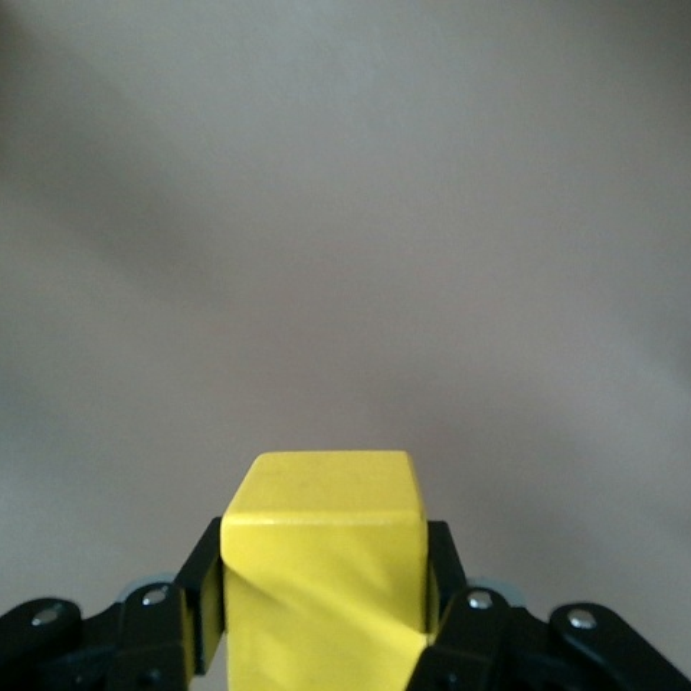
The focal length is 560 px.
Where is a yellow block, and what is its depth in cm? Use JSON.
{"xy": [324, 531], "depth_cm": 13.5}
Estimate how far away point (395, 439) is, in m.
0.473
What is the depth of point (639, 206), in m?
0.411
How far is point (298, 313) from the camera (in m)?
0.459
